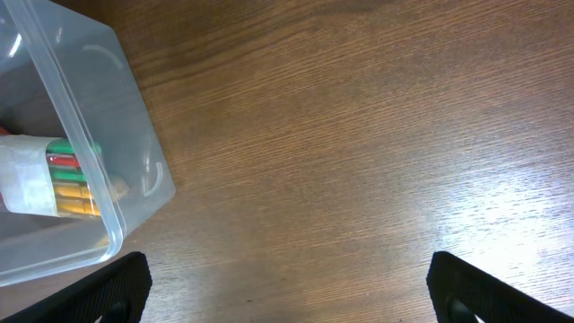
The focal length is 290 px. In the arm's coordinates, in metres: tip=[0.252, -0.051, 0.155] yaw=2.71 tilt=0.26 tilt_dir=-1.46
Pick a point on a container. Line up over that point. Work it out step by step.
Container: at (70, 97)
Spot straight below the gripper: (311, 161)
Error right in the image ≈ -0.142 m
Error up in the image ≈ 0.056 m
Image right, in the arm's axes = (cos(yaw), sin(yaw)) = (cos(2.71), sin(2.71)) = (-0.908, 0.418)
Image up, in the arm's axes = (-sin(yaw), cos(yaw)) = (-0.418, -0.908)
Move = error right · image right + error up · image up = -0.142 · (-0.908, 0.418) + 0.056 · (-0.418, -0.908) = (0.106, -0.110) m
Target = tip + move = (0.252, -0.051) + (0.106, -0.110) = (0.358, -0.161) m
Distance to move = √(0.106² + (-0.110)²) = 0.153 m
Lined up before moving (within 0.02 m)? 0.153 ≥ 0.02, so no
